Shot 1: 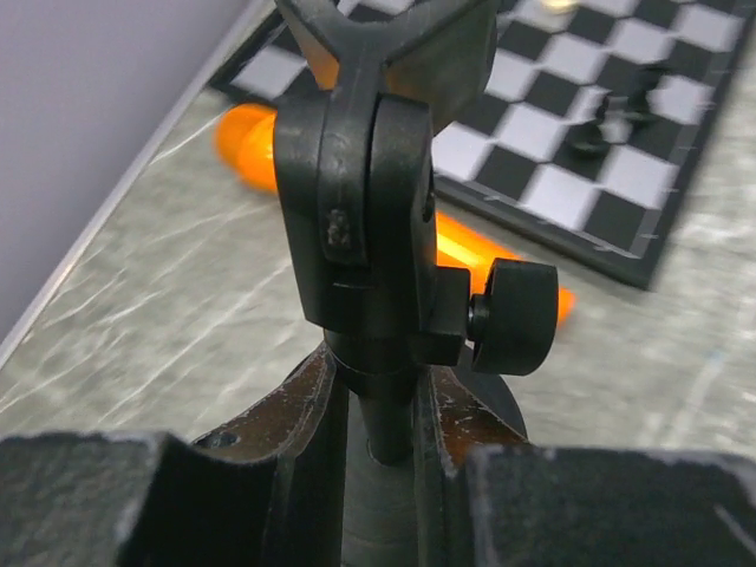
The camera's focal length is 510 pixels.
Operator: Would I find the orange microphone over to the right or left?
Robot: left
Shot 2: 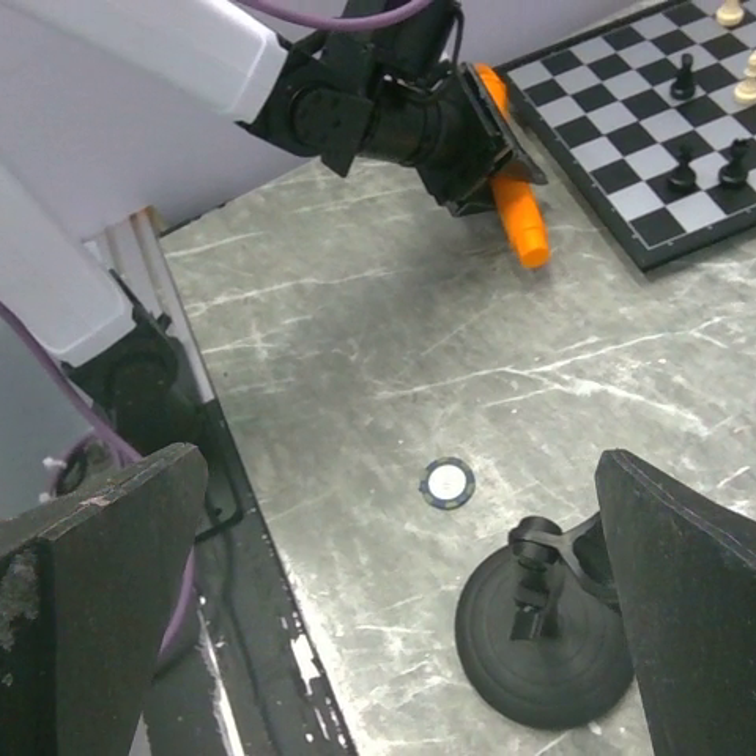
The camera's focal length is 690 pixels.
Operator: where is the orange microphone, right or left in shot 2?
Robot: right
